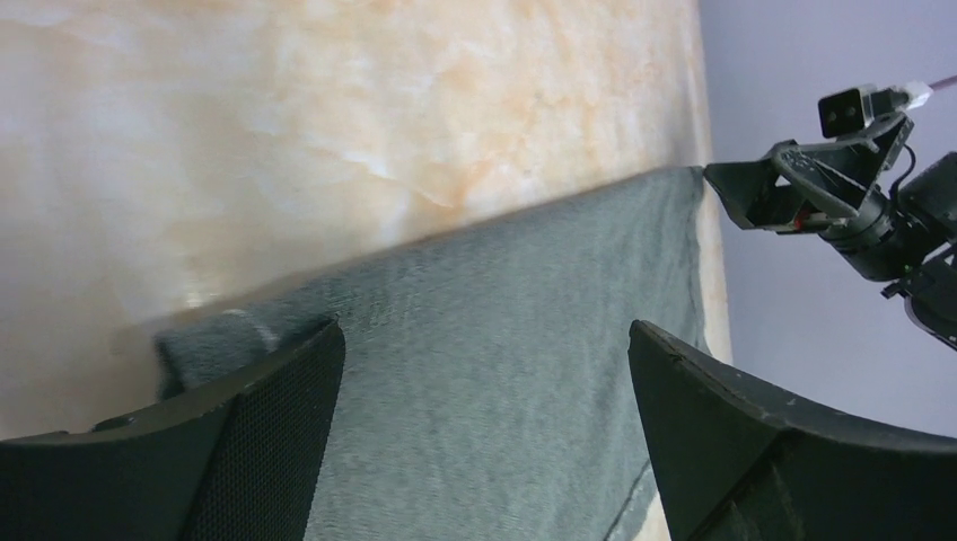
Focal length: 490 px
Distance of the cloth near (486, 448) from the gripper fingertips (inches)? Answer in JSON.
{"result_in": 3.7}
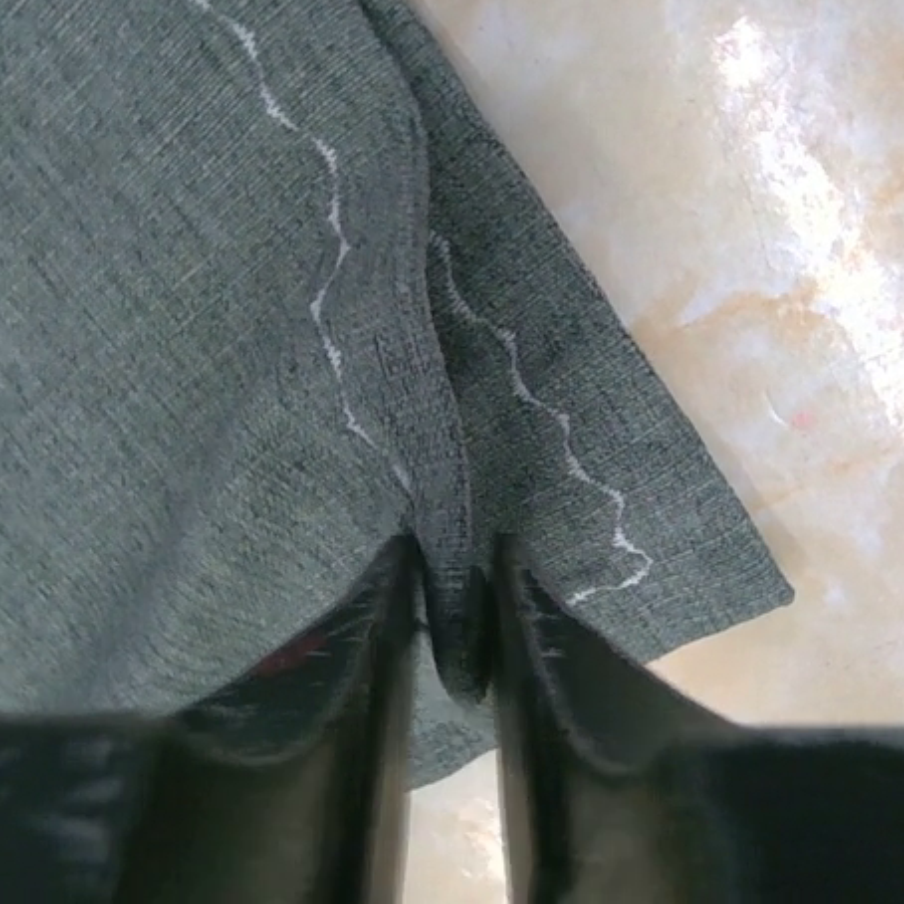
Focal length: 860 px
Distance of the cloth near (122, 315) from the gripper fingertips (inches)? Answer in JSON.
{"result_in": 3.2}
